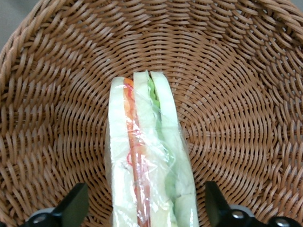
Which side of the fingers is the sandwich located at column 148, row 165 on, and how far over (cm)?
Right by 0.5cm.
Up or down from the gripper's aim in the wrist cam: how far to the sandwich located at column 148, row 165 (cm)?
Up by 2.1cm.
